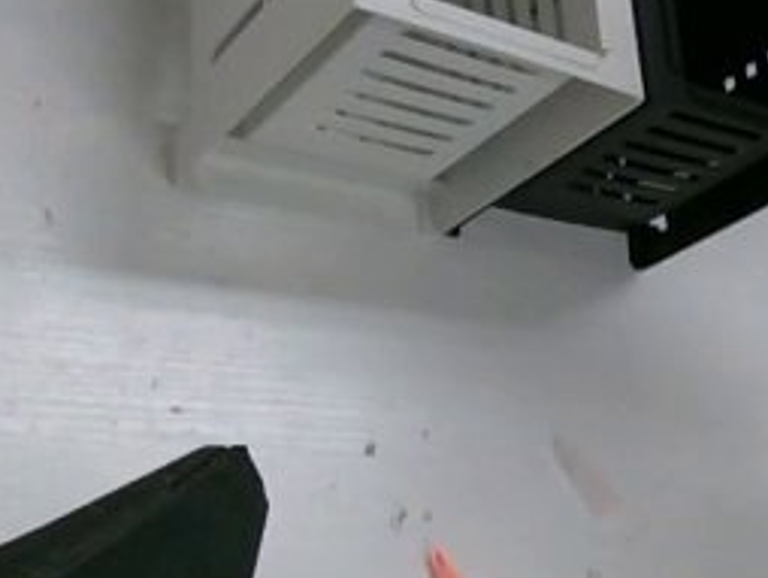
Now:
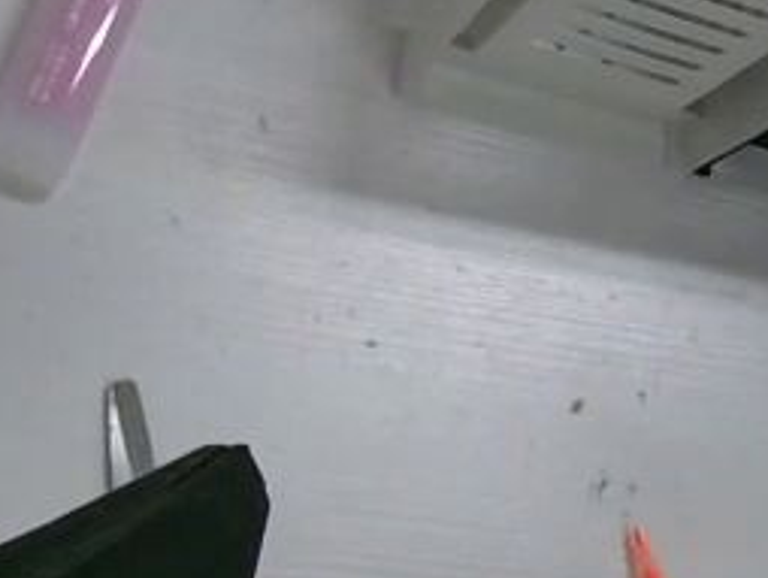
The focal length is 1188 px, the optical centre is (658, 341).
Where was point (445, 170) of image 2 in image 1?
[225, 248]
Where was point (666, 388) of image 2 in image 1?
[446, 425]
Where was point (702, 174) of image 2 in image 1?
[453, 235]
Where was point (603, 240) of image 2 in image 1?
[374, 299]
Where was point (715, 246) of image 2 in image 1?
[472, 297]
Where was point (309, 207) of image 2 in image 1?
[103, 289]
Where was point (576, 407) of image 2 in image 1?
[369, 450]
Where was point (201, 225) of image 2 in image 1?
[0, 314]
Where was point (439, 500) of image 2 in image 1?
hidden
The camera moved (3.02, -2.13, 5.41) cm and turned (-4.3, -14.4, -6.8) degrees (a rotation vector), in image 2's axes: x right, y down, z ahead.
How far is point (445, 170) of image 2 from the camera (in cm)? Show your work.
In image 1: (225, 248)
Lens distortion: small
Without the rotation = (225, 248) rotated by (4.3, 14.4, 6.8) degrees = (556, 134)
Shift in x = 556 − 445 = 111 px
Pixels from centre = 556 − 658 = -102 px
Depth = (focal length × move right − pixels from centre × move ahead) / shift = (1188 × 3.02 − (-102) × 5.41) / 111 = (3587.76 − (-551.82)) / 111 = 4139.58 / 111 = 37.3 cm
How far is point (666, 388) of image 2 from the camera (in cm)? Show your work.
In image 1: (446, 425)
Lens distortion: small
Without the rotation = (446, 425) rotated by (4.3, 14.4, 6.8) degrees = (743, 327)
Shift in x = 743 − 666 = 77 px
Pixels from centre = 743 − 658 = 85 px
Depth = (focal length × move right − pixels from centre × move ahead) / shift = (1188 × 3.02 − 85 × 5.41) / 77 = (3587.76 − 459.85) / 77 = 3127.91 / 77 = 40.6 cm
